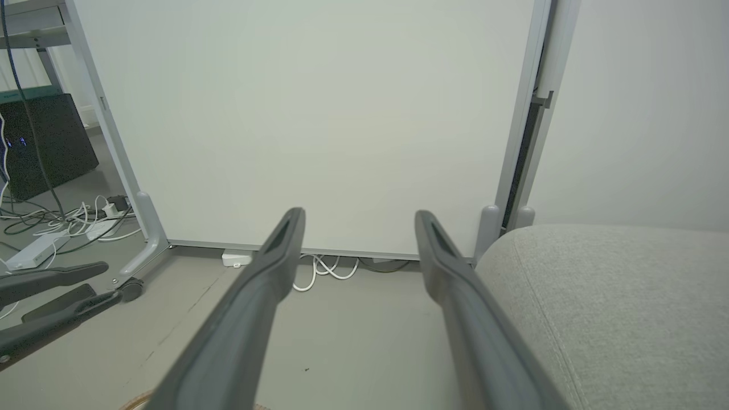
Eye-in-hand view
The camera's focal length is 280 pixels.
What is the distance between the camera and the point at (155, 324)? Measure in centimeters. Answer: 68.1 centimeters
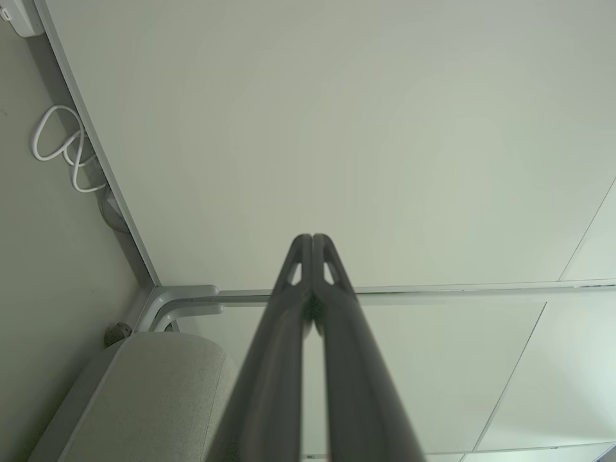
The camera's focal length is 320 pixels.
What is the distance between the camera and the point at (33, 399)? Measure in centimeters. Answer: 59.4 centimeters
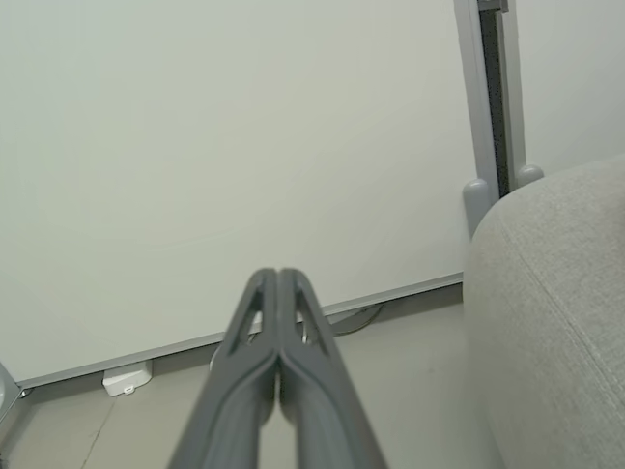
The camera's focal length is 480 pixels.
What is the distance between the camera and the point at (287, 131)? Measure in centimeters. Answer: 71.4 centimeters
